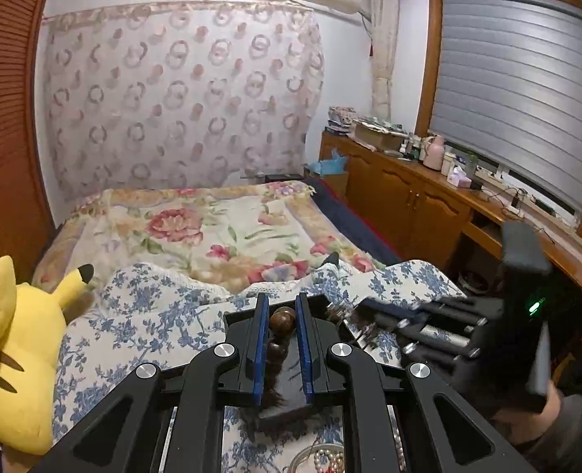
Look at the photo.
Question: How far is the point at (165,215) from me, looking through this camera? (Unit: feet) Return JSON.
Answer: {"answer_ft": 3.6}

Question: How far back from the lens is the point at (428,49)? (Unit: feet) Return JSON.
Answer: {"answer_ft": 4.5}

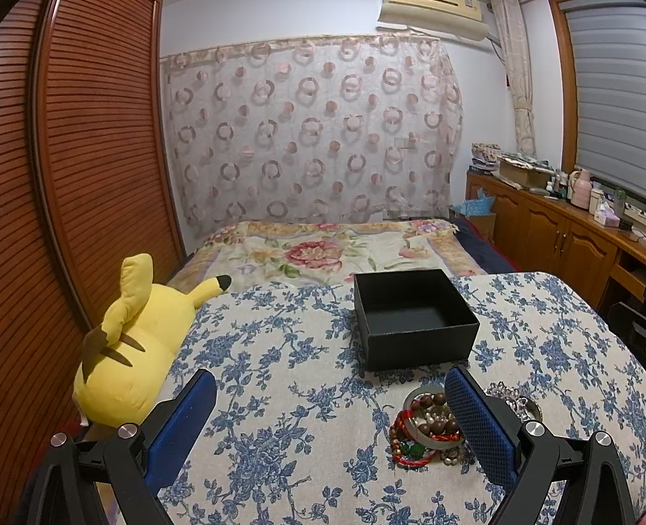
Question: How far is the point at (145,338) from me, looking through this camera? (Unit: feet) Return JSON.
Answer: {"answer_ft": 1.7}

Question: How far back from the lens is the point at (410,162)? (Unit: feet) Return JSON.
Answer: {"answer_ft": 6.8}

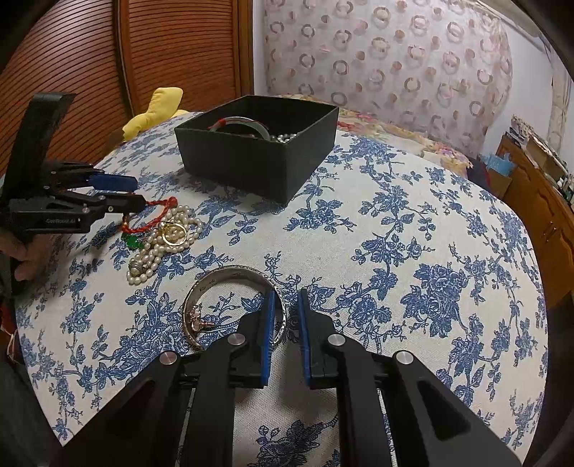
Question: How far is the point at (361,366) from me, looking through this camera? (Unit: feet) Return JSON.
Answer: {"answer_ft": 0.2}

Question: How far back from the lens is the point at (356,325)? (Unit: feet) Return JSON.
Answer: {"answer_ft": 0.4}

